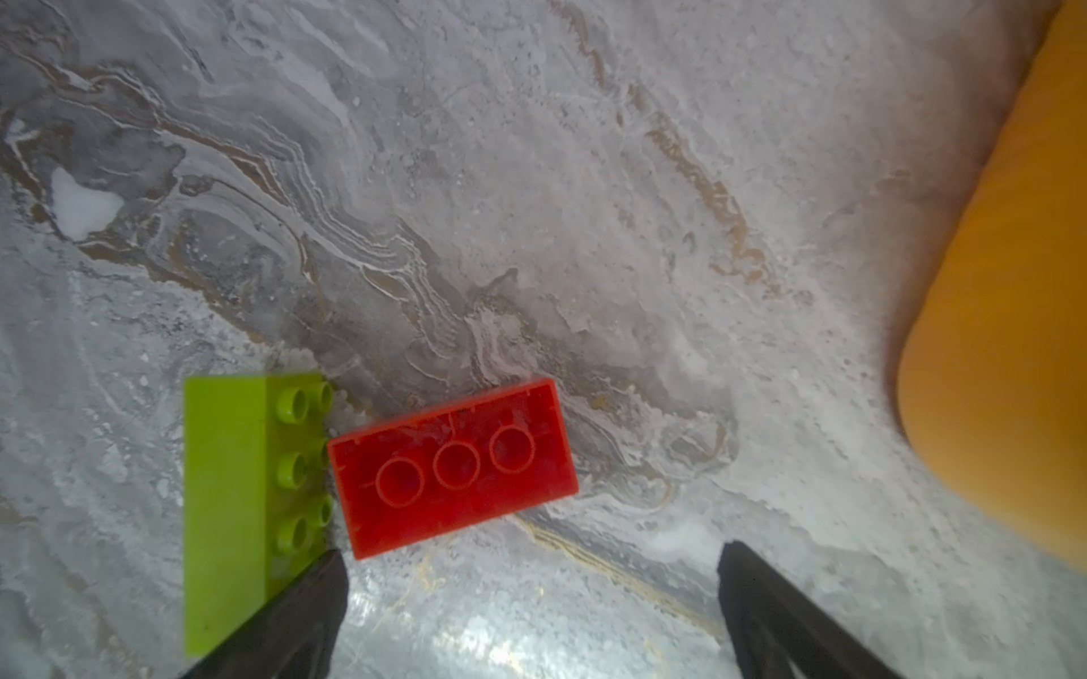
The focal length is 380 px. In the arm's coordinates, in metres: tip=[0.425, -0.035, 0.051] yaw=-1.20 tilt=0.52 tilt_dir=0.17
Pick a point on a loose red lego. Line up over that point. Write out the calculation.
Loose red lego: at (452, 470)
Where the gripper would land: (522, 509)
Error right in the image ≈ -0.022 m
Error up in the image ≈ 0.017 m
Image right, in the arm's axes = (cos(yaw), sin(yaw)) = (cos(-1.20), sin(-1.20)) = (0.362, -0.932)
Image up, in the arm's axes = (-sin(yaw), cos(yaw)) = (0.932, 0.362)
Move = error right × image right + error up × image up = -0.022 × (0.362, -0.932) + 0.017 × (0.932, 0.362) = (0.008, 0.027) m
Goal = tip + move = (0.425, -0.035) + (0.008, 0.027) = (0.433, -0.008) m
Distance to move = √(0.008² + 0.027²) = 0.028 m
Lined up before the move (within 0.02 m)? 0.028 ≥ 0.02, so no
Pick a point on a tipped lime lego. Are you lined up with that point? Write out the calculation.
Tipped lime lego: at (234, 506)
Where the gripper would land: (522, 509)
Error right in the image ≈ -0.073 m
Error up in the image ≈ 0.014 m
Image right, in the arm's axes = (cos(yaw), sin(yaw)) = (cos(-1.20), sin(-1.20)) = (0.362, -0.932)
Image up, in the arm's axes = (-sin(yaw), cos(yaw)) = (0.932, 0.362)
Move = error right × image right + error up × image up = -0.073 × (0.362, -0.932) + 0.014 × (0.932, 0.362) = (-0.013, 0.073) m
Goal = tip + move = (0.425, -0.035) + (-0.013, 0.073) = (0.412, 0.038) m
Distance to move = √((-0.013)² + 0.073²) = 0.074 m
Lined up (within 0.02 m)? 0.074 ≥ 0.02, so no
